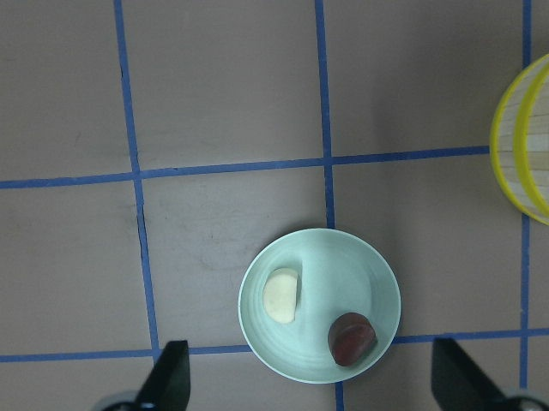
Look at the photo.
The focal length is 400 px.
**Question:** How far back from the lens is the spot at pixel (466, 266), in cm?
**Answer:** 50.2 cm

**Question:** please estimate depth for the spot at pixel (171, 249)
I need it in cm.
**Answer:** 51.3 cm

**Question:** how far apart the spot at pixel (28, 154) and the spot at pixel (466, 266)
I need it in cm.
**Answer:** 57.4 cm

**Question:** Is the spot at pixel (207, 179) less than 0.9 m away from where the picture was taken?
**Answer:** yes

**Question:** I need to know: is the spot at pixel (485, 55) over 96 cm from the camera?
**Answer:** no

